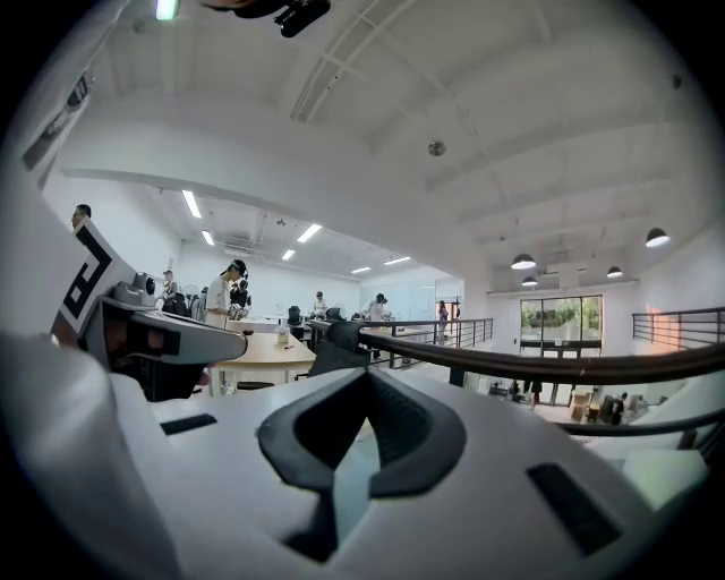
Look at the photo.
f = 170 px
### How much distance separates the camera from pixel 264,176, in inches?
57.6 inches

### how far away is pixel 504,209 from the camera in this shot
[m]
3.033 metres

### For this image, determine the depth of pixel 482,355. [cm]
52.3 centimetres

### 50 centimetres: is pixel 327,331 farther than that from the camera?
yes

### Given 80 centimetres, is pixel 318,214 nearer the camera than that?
no

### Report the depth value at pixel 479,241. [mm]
4440 millimetres

